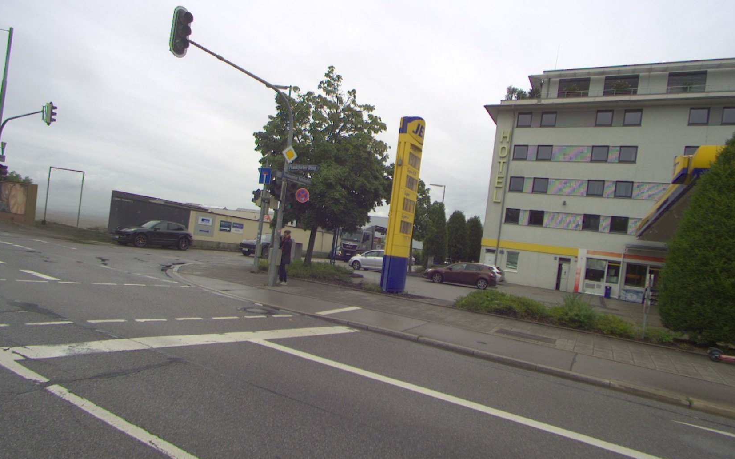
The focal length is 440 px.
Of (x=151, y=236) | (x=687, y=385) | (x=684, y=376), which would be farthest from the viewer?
(x=151, y=236)

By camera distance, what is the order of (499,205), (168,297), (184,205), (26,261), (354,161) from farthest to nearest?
(499,205), (184,205), (354,161), (26,261), (168,297)

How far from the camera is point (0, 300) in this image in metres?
6.64

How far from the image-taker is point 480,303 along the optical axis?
1292 cm

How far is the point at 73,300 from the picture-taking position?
7.48 metres

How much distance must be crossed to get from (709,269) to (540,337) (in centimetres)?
440

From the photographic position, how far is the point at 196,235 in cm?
3140

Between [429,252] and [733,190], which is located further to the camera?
[429,252]

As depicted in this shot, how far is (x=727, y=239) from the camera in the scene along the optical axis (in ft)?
34.9

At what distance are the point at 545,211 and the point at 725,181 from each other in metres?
29.6

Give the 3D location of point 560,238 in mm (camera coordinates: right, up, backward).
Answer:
(15969, -771, -36811)

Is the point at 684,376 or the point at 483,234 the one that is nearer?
the point at 684,376

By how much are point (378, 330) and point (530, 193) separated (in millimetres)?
32787

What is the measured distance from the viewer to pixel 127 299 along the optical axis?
27.3 ft

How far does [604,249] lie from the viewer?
35288 millimetres

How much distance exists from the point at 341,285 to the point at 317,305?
4.11 meters

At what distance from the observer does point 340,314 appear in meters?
9.88

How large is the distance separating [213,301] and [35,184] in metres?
22.0

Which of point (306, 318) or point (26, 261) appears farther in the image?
point (26, 261)

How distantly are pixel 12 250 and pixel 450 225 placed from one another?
33958 mm

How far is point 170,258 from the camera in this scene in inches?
774

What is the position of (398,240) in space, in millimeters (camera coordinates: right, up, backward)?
(1030, -368, -14821)

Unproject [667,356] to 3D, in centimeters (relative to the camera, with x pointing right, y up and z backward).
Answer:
(654, -267, -966)
